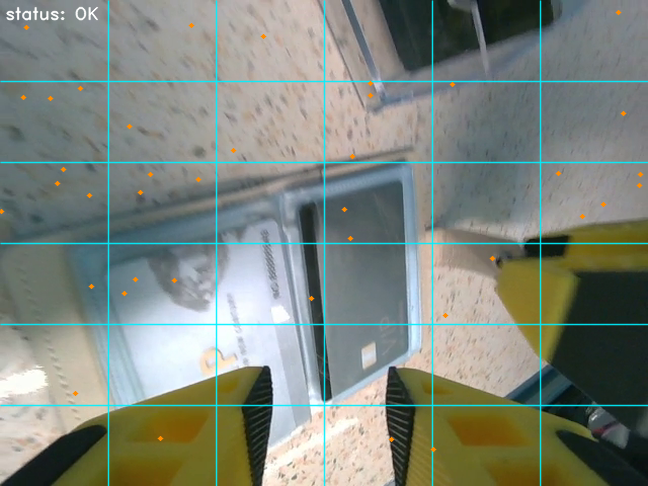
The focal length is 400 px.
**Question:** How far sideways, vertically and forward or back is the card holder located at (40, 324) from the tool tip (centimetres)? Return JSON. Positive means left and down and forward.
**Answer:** {"left_cm": 7.9, "down_cm": -0.4, "forward_cm": 1.6}

